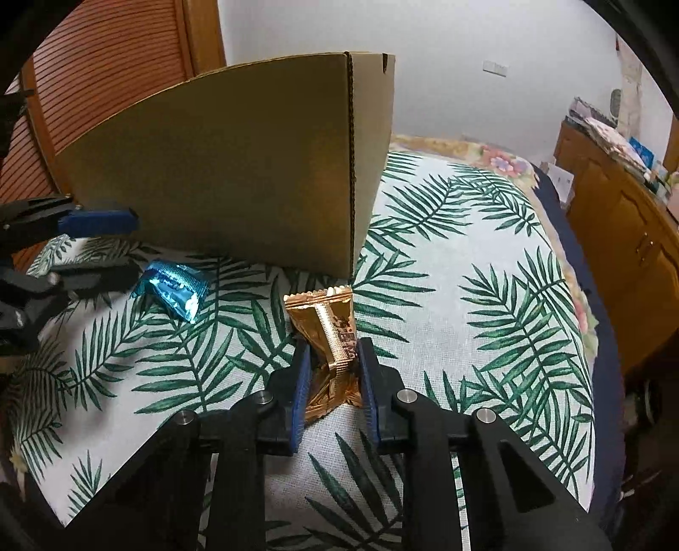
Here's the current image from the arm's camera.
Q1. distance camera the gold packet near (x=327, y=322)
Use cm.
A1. 12.2 cm.

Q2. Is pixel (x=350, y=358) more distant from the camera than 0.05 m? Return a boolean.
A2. True

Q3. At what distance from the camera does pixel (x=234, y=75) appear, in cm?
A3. 7.3 cm.

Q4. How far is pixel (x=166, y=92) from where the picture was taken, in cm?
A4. 7.9 cm.

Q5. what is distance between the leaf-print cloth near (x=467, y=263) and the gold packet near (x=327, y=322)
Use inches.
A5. 4.3 in.

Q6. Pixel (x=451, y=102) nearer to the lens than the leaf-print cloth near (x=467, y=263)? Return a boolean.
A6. False

